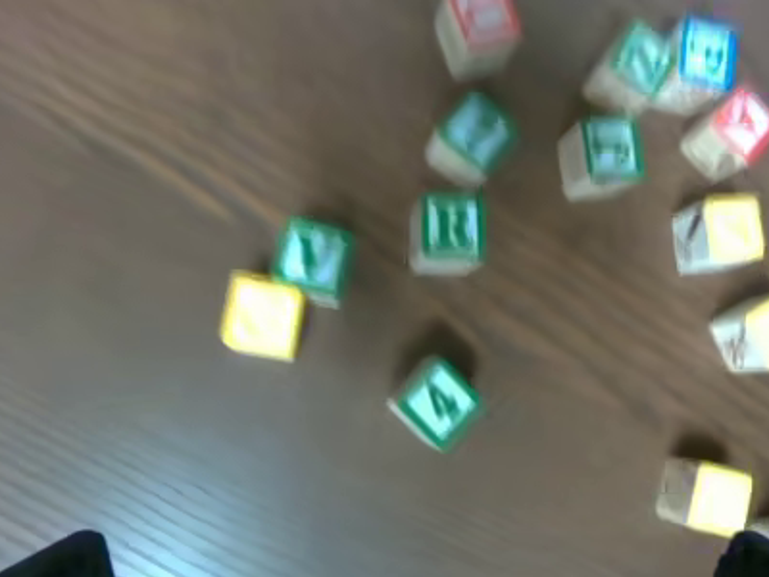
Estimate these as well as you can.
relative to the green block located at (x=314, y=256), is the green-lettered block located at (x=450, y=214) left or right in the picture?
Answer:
Right.
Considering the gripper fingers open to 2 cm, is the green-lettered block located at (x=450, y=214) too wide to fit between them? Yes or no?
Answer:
Yes.
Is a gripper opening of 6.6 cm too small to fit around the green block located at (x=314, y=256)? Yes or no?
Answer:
No.
